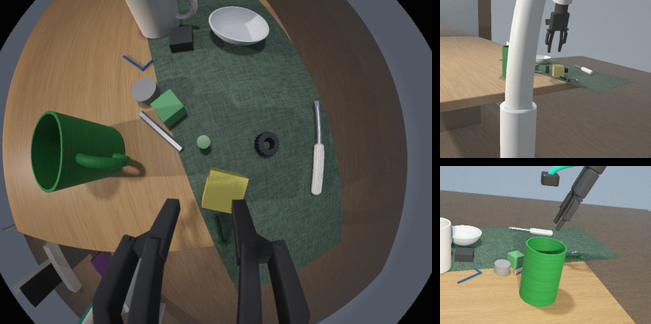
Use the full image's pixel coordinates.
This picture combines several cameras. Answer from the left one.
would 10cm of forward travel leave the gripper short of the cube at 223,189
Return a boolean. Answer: false
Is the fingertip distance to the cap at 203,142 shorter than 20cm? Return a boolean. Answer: true
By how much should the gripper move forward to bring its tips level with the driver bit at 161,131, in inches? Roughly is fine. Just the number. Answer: 4
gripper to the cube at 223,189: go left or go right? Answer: right
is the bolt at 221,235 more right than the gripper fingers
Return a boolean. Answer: true
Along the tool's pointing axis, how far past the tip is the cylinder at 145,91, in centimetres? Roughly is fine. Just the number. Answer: 11
